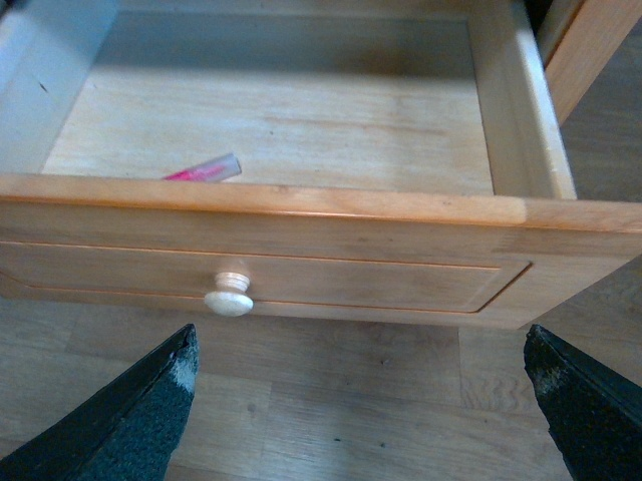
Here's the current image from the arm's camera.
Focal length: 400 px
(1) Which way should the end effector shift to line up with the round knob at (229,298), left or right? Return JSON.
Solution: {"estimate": "left"}
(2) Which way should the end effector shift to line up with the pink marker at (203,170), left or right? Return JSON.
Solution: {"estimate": "left"}
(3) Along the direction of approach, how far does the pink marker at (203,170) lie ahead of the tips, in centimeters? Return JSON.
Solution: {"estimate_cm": 19.4}
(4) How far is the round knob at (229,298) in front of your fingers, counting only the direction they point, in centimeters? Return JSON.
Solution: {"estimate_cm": 8.3}
